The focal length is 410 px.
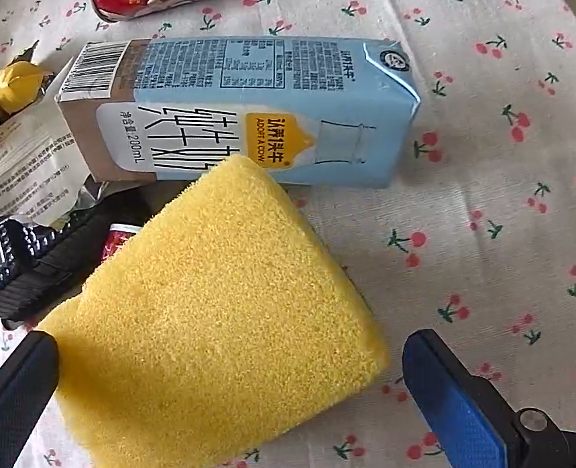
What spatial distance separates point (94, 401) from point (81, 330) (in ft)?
0.070

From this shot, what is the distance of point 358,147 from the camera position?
0.137m

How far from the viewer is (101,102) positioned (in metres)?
0.118

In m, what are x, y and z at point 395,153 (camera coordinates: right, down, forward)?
(0.038, -0.027, 0.139)

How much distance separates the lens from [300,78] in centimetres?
12.0

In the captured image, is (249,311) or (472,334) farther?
(472,334)

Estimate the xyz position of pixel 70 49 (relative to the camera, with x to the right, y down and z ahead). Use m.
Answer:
(-0.144, -0.124, 0.230)

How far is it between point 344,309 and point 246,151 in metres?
0.070

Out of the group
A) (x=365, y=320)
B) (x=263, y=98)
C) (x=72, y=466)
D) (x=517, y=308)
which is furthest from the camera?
(x=72, y=466)

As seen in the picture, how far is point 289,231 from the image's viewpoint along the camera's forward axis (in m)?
0.101

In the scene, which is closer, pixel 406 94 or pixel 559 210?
pixel 406 94

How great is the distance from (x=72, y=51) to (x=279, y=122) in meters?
0.193

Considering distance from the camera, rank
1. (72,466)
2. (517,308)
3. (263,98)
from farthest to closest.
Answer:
(72,466) > (517,308) > (263,98)

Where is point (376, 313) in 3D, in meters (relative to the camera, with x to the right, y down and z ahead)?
(0.035, 0.031, 0.158)

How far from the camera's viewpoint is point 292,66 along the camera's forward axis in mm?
121

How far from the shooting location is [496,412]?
7.4cm

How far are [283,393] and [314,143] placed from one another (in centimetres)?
8.1

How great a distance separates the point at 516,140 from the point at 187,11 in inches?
7.45

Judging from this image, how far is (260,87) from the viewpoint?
0.388 ft

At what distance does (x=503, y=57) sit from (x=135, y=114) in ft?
0.551

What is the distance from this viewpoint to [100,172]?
14.7 cm

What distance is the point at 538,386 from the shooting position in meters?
0.137
